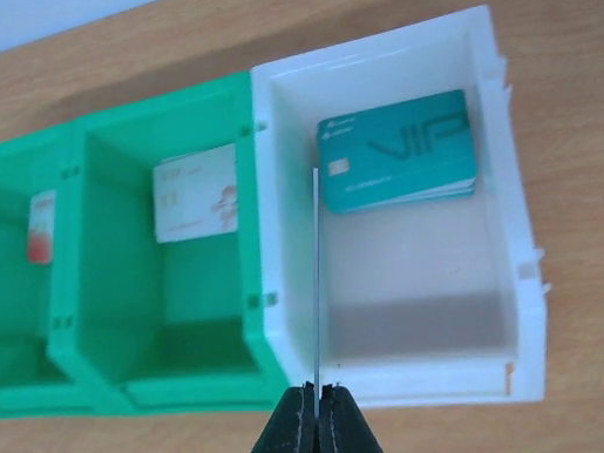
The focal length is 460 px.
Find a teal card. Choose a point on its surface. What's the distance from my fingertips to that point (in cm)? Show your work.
Where the fingertips would meet: pixel (316, 411), depth ≈ 9.5 cm
Teal card: pixel (399, 153), depth ≈ 26.2 cm
Forward = object depth - fingertip depth = 26.2 - 9.5 = 16.7 cm
Right of the fingertips ≈ 4.8 cm
Down from the fingertips ≈ -8.7 cm
Total distance = sqrt(forward^2 + right^2 + down^2) = sqrt(16.7^2 + 4.8^2 + (-8.7)^2) = 19.4 cm
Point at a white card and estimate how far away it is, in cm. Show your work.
Position in the image: (195, 195)
Opposite edges: (193, 153), (197, 239)
Apparent size = sqrt((197 - 193)^2 + (239 - 153)^2) = 86 px
Actual size ≈ 5.9 cm
Distance = focal length * actual size / apparent size = 460 * 5.9 / 86 = 31.6 cm
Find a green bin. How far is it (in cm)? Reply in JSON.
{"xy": [119, 392], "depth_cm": 26.8}
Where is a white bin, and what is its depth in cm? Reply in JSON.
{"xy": [522, 275], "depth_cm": 18.5}
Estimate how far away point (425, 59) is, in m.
0.231
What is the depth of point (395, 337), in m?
0.270
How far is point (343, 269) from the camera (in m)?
0.287
